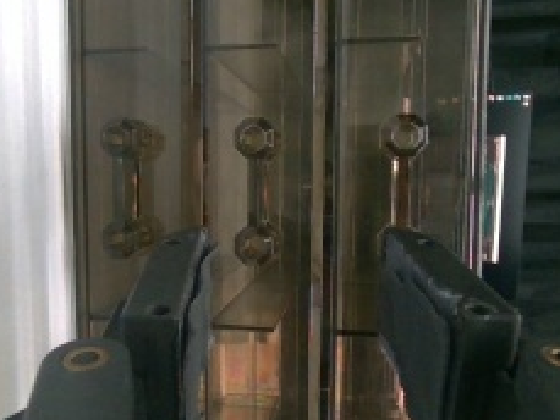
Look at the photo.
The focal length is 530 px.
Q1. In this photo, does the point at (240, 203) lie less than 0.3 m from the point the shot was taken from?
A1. Yep.

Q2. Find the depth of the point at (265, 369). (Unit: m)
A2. Approx. 0.121 m.

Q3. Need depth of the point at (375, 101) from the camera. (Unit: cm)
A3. Approx. 12.3 cm.

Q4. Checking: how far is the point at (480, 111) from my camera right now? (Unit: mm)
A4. Approx. 118 mm.

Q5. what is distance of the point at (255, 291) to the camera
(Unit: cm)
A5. Approx. 12.0 cm.

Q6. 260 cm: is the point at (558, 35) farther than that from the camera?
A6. Nope.

